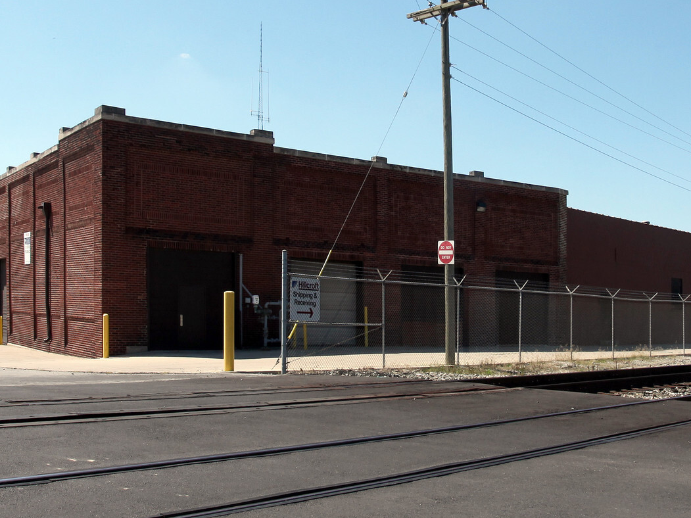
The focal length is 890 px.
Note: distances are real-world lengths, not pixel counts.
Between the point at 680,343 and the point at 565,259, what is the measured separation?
8.34 metres

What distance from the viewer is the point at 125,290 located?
2599 cm

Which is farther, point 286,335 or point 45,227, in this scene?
point 45,227

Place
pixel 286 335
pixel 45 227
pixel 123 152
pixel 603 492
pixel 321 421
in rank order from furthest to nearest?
1. pixel 45 227
2. pixel 123 152
3. pixel 286 335
4. pixel 321 421
5. pixel 603 492

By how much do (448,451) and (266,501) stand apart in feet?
9.67

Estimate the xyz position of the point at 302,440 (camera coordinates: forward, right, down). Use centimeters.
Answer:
(968, -44, 192)

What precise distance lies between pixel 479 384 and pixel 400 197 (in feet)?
52.4

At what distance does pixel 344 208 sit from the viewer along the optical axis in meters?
30.9

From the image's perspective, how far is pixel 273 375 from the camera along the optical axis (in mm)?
18599

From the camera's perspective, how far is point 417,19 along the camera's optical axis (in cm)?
2426

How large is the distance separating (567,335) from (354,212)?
11799 millimetres

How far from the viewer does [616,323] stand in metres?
40.1

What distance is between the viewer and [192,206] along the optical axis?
88.9 feet

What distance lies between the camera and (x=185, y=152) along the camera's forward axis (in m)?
26.9

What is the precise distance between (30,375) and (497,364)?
10913 millimetres

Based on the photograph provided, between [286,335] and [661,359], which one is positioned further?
[661,359]

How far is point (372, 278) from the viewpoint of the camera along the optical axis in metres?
32.1

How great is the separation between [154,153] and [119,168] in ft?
3.76

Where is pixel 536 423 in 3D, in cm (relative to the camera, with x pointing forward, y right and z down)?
(1156, 248, 213)

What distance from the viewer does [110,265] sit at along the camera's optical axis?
25659mm

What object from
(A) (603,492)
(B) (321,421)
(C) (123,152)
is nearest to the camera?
(A) (603,492)

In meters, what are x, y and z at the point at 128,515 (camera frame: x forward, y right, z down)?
(6.31, -1.46, 1.73)
